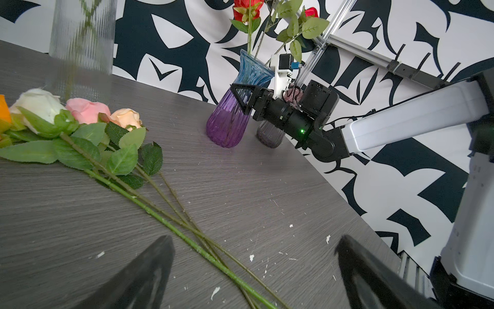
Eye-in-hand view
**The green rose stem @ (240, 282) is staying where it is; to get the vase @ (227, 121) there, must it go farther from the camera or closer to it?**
closer

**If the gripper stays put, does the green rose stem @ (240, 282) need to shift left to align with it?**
no

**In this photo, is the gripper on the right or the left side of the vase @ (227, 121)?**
right

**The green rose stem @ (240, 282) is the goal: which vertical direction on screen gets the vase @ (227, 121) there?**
down

